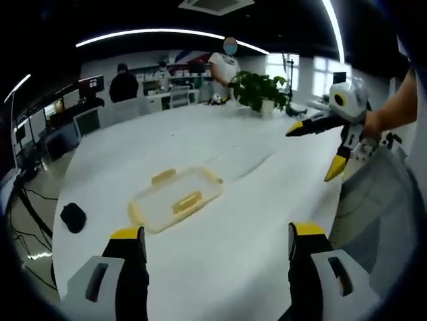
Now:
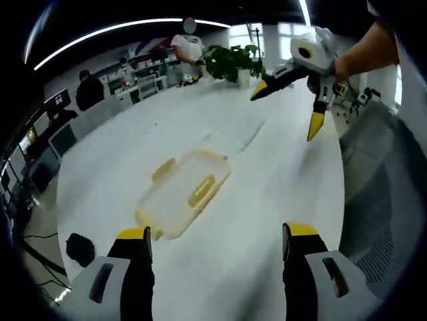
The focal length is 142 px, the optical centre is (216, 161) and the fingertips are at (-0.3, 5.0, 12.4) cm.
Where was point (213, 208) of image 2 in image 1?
[193, 220]
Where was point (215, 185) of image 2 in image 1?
[201, 202]
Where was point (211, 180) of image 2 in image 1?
[197, 195]
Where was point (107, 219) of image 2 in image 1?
[105, 203]
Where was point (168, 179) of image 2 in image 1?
[166, 185]
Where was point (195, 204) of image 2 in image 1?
[177, 212]
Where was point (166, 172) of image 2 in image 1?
[165, 179]
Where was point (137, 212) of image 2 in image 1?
[131, 205]
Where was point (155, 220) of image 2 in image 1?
[143, 216]
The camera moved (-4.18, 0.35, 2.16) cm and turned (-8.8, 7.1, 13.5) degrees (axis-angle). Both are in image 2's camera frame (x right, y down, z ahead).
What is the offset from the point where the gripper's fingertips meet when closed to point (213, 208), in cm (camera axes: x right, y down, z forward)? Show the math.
In image 1: (193, 220)
Lens distortion: small
Corrected for the turn = (193, 220) rotated by (8.8, -7.1, -13.5) degrees = (188, 202)
Parallax in x = 188 - 213 = -25 px
Pixels from centre = 188 - 216 = -28 px
Depth = (focal length * move right - pixels from centre * move ahead) / parallax = (142 * (-4.18) - (-28) * 2.16) / (-25) = (-593.56 - (-60.48)) / (-25) = -533.08 / (-25) = 21.3 cm
Right of the camera: about -0.5 cm
Down from the camera: about 7.5 cm
From the fingertips = (right, down, depth) - fingertips = (-0.5, 7.5, 21.3) - (-0.3, 5.0, 12.4) = (-0.2, 2.5, 8.9) cm
Between the fingers? no
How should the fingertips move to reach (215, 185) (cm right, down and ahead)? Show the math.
In image 1: (201, 202)
Lens distortion: small
Corrected for the turn = (201, 202) rotated by (8.8, -7.1, -13.5) degrees = (191, 184)
Parallax in x = 191 - 215 = -24 px
Pixels from centre = 191 - 216 = -25 px
Depth = (focal length * move right - pixels from centre * move ahead) / parallax = (142 * (-4.18) - (-25) * 2.16) / (-24) = (-593.56 - (-54)) / (-24) = -539.56 / (-24) = 22.5 cm
Right of the camera = (x - centre x) * depth / focal length = (215 - 216) * 22.5 / 142 = -0.2 cm
Down from the camera = (y - centre y) * depth / focal length = (185 - 161) * 22.5 / 142 = 3.8 cm
From the fingertips = (right, down, depth) - fingertips = (-0.2, 3.8, 22.5) - (-0.3, 5.0, 12.4) = (0.1, -1.2, 10.1) cm
Between the fingers? no
